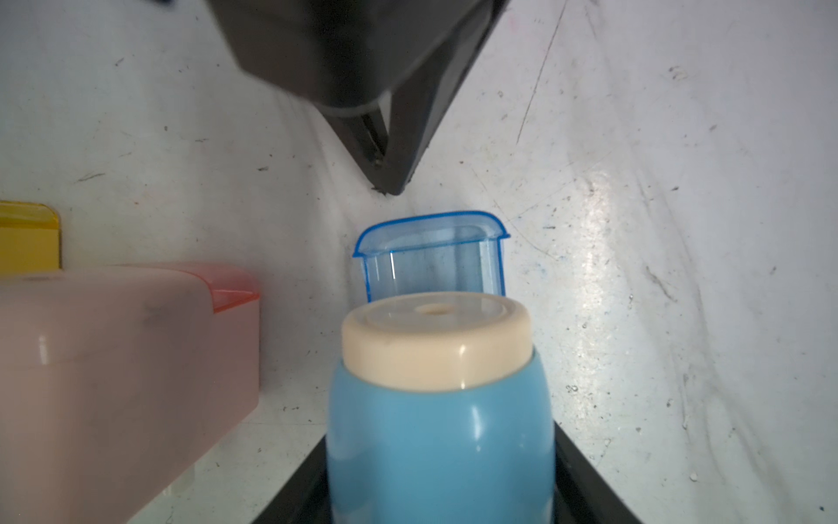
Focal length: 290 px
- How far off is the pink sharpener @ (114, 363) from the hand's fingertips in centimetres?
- around 8.8 cm
